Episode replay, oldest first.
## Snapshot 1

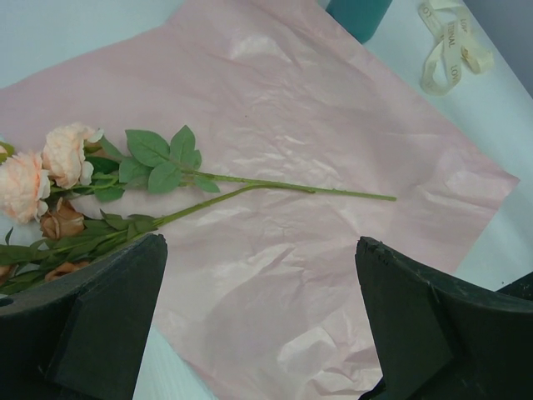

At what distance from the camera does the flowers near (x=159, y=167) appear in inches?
From where the picture was taken, the flowers near (x=159, y=167) are about 14.2 in away.
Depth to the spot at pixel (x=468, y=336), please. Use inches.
The range from the camera to the spot at pixel (x=468, y=336) is 2.6 in.
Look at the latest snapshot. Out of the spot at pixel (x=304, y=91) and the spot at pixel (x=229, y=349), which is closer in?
Comparing how far the spot at pixel (x=304, y=91) and the spot at pixel (x=229, y=349) are from the camera, the nearer is the spot at pixel (x=229, y=349).
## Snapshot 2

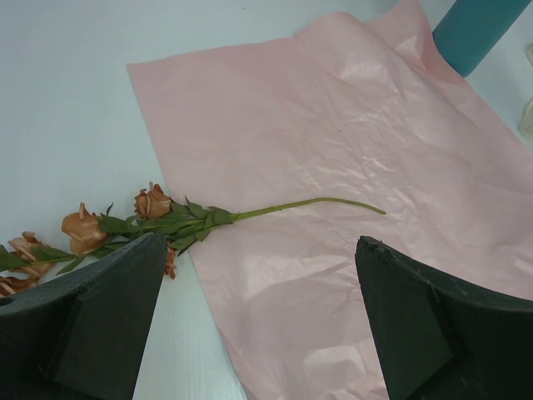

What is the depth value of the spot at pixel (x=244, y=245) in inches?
The depth at the spot at pixel (x=244, y=245) is 15.5 in.
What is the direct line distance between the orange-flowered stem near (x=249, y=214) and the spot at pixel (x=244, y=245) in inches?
The direct distance between the orange-flowered stem near (x=249, y=214) and the spot at pixel (x=244, y=245) works out to 1.6 in.
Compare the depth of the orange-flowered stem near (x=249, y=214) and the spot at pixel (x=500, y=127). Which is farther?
Comparing the spot at pixel (x=500, y=127) and the orange-flowered stem near (x=249, y=214), the more distant object is the spot at pixel (x=500, y=127).
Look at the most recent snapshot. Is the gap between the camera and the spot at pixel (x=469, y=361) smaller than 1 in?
No
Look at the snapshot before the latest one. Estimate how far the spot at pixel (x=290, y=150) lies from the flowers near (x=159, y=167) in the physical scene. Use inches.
The Euclidean distance from the flowers near (x=159, y=167) to the spot at pixel (x=290, y=150) measures 7.3 in.
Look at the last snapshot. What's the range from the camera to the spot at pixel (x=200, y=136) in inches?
The z-distance from the camera to the spot at pixel (x=200, y=136) is 17.5 in.
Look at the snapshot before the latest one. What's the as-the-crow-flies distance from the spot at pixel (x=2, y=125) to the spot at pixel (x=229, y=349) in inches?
Taking depth into account, the spot at pixel (x=2, y=125) and the spot at pixel (x=229, y=349) are 14.4 in apart.
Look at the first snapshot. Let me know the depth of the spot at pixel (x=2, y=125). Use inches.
The spot at pixel (x=2, y=125) lies at roughly 14.8 in from the camera.
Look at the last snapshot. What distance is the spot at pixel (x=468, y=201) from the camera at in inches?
The estimated depth of the spot at pixel (x=468, y=201) from the camera is 18.6 in.
